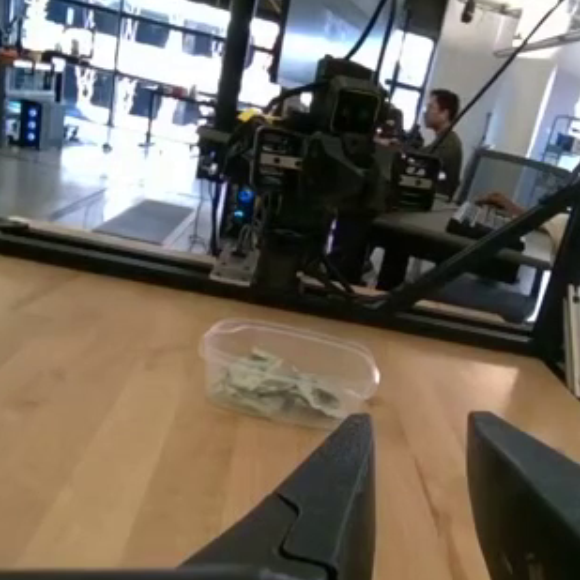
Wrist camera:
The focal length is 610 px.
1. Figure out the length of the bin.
5.6 in
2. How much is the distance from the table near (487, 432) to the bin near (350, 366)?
17.6 in
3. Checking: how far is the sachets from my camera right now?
18.9 in
